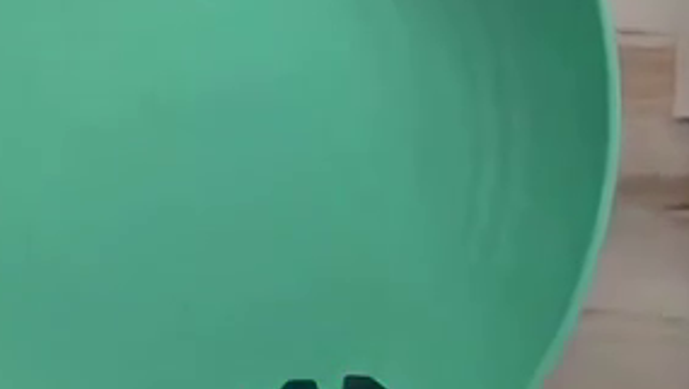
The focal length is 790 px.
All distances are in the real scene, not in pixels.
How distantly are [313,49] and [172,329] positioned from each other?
89 millimetres

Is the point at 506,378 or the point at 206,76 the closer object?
the point at 506,378

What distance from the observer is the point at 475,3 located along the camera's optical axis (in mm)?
217

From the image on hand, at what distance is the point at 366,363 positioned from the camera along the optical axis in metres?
0.213

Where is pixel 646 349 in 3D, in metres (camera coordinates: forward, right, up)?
(0.216, 0.080, -0.042)

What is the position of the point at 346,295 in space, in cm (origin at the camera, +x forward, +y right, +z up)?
(21.7, 0.0, -2.8)

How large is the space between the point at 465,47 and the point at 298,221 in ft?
0.212

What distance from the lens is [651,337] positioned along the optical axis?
217mm

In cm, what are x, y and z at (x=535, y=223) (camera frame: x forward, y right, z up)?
(19.5, 4.5, -0.8)

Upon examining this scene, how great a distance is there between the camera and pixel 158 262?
0.710 ft

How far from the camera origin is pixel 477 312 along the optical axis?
20.0 centimetres

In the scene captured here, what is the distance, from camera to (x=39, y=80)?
22.6cm

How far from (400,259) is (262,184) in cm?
4.4

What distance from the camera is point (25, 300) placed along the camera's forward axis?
21.3cm

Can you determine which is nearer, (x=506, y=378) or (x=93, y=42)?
(x=506, y=378)

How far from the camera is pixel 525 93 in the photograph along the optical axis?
0.679ft

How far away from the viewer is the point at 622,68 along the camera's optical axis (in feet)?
0.765

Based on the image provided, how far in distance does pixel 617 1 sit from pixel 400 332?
4.41 inches

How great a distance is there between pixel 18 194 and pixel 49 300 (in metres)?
0.033

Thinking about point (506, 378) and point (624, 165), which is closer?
point (506, 378)
